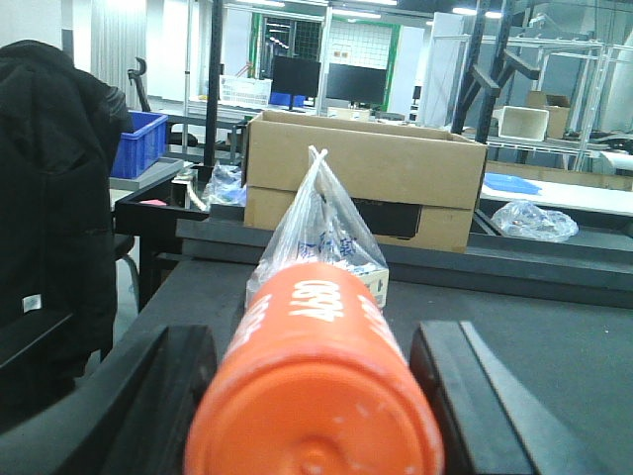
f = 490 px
Prompt: Need depth of pixel (577,363) from the camera. Answer in a sentence.
Response: The estimated depth of pixel (577,363) from the camera is 0.762m.

Prompt: How far is the orange cylindrical capacitor near (316,397) from where the picture was taken? Answer in a sentence.
Response: Judging by eye, the orange cylindrical capacitor near (316,397) is 0.084m from the camera.

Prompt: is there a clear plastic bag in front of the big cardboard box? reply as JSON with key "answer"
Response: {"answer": "yes"}

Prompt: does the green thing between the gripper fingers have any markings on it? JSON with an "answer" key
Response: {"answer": "The thing between the fingers is orange, not green, and it has white markings on it"}

Prompt: Pixel (419,251) and pixel (279,370): which of them is farther from the lens? Answer in a sentence.
Response: As for pixel (419,251) and pixel (279,370), the farther away is pixel (419,251).

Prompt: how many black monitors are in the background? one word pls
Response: Two

Prompt: What is the distance between the camera and the cardboard box near (366,168)? Answer in a sentence.
Response: Judging by eye, the cardboard box near (366,168) is 0.944m from the camera.

